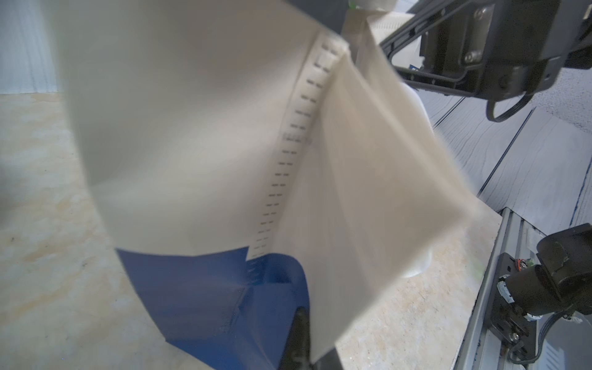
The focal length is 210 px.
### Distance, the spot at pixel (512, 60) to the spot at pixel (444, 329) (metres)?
About 0.328 metres

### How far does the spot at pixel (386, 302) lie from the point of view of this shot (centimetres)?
About 30.3 centimetres

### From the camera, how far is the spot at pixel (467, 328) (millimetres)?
About 316 millimetres

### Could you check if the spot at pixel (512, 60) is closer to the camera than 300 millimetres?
Yes

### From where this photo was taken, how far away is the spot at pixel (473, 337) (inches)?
About 12.1 inches

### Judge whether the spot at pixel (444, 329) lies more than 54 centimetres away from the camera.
No

